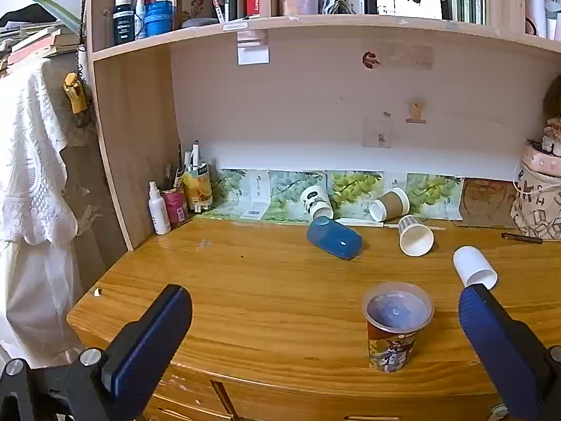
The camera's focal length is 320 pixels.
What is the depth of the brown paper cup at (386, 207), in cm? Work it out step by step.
Real span ≈ 10.2 cm
Edges: (369, 215), (407, 198)
Span in pixels = √((407 - 369)² + (215 - 198)²) = 42 px
Depth = focal length · real span / span in pixels = 320 · 10.2 / 42 = 77.7 cm
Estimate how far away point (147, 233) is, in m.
0.704
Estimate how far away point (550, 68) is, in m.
0.611
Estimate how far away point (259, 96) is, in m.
0.759
